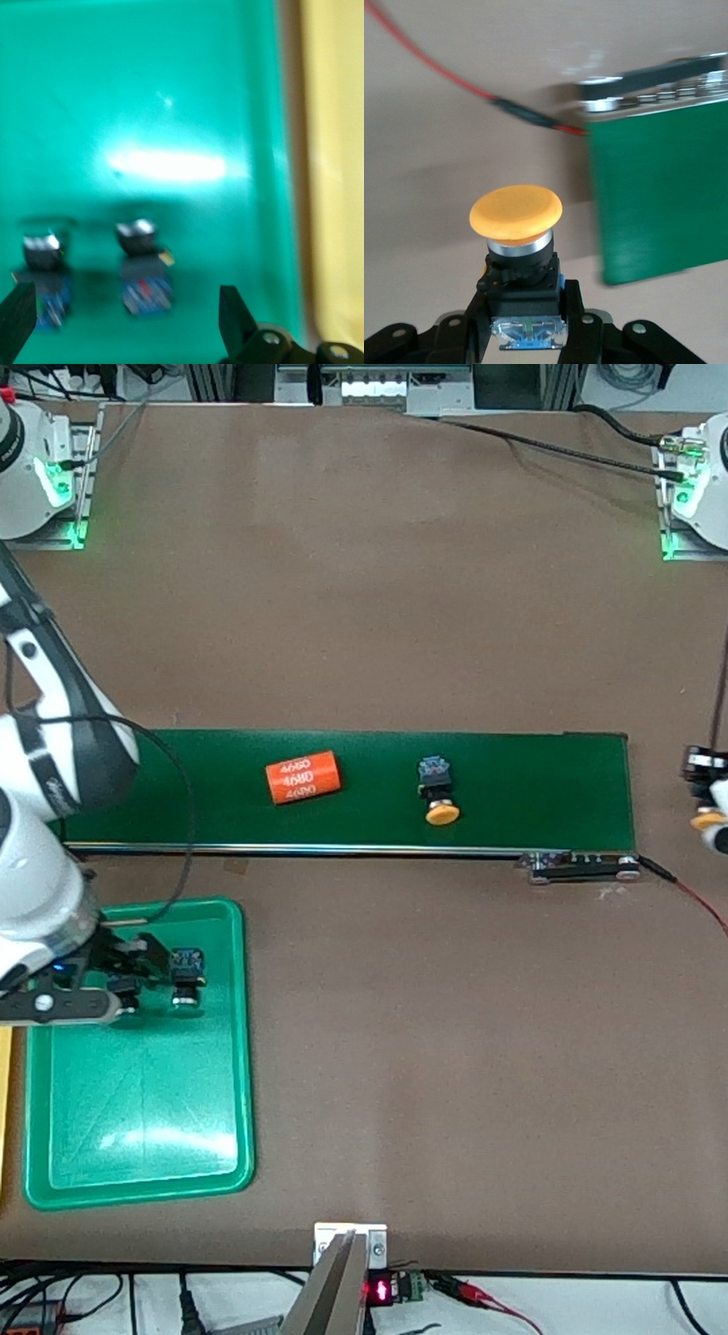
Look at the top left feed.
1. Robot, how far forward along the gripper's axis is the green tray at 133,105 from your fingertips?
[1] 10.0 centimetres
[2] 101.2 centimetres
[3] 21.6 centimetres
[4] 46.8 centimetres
[1] 10.0 centimetres
